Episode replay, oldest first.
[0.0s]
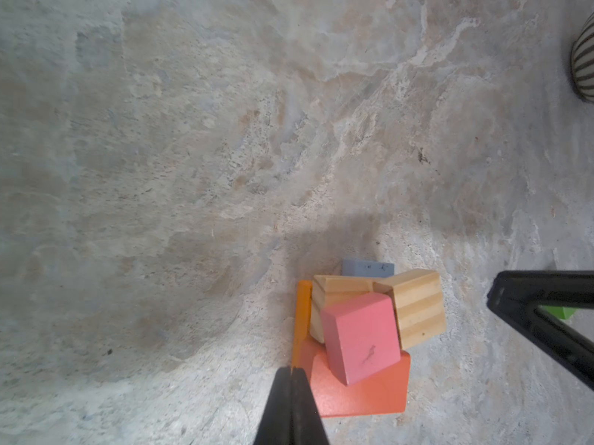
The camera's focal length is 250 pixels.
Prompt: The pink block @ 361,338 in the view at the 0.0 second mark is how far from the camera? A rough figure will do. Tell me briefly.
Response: 108 mm, roughly.

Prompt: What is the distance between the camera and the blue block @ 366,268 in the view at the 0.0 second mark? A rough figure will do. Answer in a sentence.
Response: It's roughly 146 mm from the lens.

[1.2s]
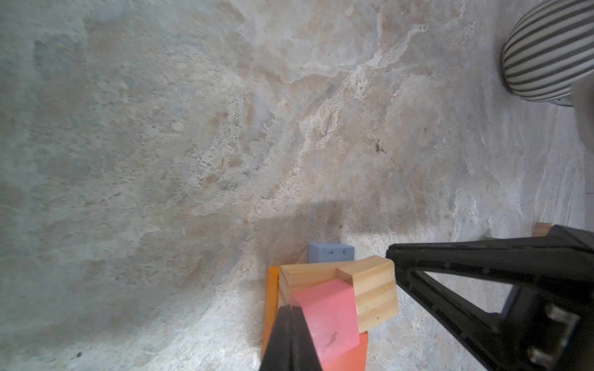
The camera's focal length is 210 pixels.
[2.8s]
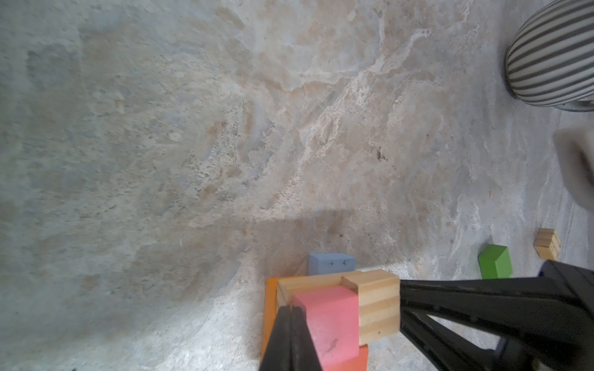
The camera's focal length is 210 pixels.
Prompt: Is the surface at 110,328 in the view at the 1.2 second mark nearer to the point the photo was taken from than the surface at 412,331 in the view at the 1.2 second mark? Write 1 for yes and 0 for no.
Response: 1

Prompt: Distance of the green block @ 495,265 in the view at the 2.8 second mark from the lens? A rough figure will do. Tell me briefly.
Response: About 219 mm from the camera.

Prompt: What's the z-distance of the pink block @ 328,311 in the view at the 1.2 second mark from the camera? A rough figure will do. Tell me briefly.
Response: Close to 100 mm.

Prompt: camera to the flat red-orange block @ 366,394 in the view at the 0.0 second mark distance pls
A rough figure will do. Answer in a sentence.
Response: The depth is 124 mm.

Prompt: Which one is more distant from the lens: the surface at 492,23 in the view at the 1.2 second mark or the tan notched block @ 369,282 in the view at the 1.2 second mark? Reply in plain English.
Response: the surface at 492,23 in the view at the 1.2 second mark

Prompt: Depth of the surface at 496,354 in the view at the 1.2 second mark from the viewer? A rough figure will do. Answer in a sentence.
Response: The depth is 100 mm.

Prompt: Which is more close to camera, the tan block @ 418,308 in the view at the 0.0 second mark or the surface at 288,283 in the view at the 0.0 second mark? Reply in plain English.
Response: Looks like the tan block @ 418,308 in the view at the 0.0 second mark.

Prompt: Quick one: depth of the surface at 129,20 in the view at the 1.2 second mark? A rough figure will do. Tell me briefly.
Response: Somewhere near 106 mm.

